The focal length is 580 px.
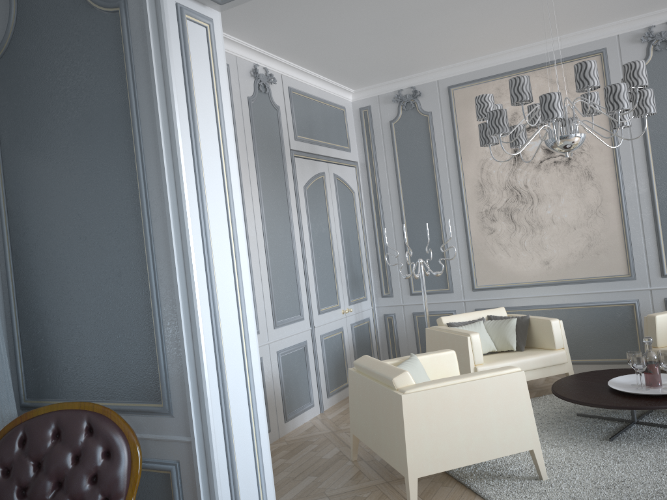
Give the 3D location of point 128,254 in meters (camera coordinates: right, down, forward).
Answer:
(-0.72, 0.05, 2.03)

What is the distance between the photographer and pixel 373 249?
557 cm

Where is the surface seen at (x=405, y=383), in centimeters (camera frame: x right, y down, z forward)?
(34, 69, 276)

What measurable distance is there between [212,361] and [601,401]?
2309mm

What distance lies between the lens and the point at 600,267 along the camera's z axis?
4639 millimetres

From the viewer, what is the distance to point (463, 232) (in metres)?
5.15

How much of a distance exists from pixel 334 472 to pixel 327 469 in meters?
0.07

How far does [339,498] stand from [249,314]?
130 centimetres

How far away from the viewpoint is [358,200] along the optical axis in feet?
18.1

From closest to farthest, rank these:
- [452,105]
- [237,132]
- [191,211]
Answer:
[191,211]
[237,132]
[452,105]

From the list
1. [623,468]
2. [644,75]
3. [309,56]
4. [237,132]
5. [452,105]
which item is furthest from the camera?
[452,105]

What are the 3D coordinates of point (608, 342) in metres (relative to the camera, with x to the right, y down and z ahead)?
(2.20, 0.83, 4.63)

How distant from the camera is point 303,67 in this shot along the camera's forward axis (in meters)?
4.68

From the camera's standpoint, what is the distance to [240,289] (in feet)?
6.90

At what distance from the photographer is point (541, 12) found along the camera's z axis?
4082mm

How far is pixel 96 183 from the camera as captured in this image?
2.09 metres

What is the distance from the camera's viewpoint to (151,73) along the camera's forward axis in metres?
1.93

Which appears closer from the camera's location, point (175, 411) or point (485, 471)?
point (175, 411)

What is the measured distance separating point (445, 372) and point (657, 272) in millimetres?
2151

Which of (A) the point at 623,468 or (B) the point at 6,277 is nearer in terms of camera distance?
(B) the point at 6,277

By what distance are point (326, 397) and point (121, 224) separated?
294 centimetres

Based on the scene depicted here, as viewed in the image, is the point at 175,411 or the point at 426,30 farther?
the point at 426,30

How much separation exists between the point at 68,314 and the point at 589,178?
13.2 feet
